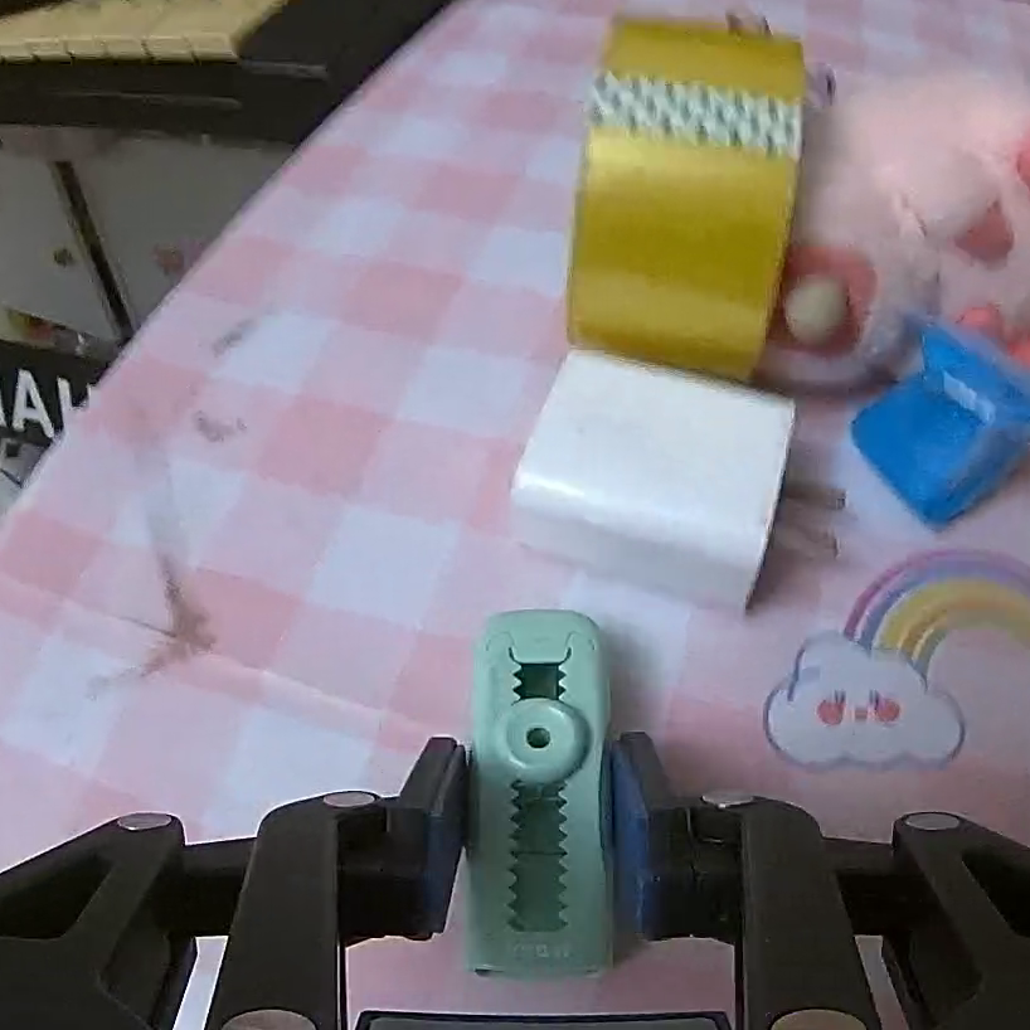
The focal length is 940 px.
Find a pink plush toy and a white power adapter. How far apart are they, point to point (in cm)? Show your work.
Pink plush toy: pixel (938, 199), depth ≈ 18.6 cm
White power adapter: pixel (652, 472), depth ≈ 18.4 cm
Difference across the image ≈ 9.0 cm
Depth difference = 18.6 − 18.4 = 0.2 cm
Straight-line distance = √(difference across the image² + depth difference²) = √(9.0² + 0.2²) = 9.0 cm
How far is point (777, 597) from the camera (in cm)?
19.8
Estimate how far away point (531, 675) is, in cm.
15.4
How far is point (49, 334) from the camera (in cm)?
112.6
